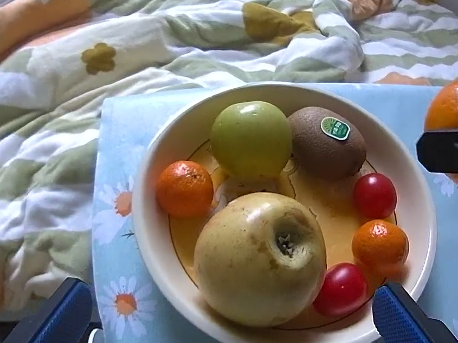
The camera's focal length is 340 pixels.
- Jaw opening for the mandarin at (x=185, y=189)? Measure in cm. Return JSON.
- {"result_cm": 3.6}
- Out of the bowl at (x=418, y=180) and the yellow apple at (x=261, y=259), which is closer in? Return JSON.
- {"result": "yellow apple"}
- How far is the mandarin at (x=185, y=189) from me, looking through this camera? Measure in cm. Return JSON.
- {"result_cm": 19.7}
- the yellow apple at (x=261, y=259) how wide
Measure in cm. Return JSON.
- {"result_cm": 6.8}
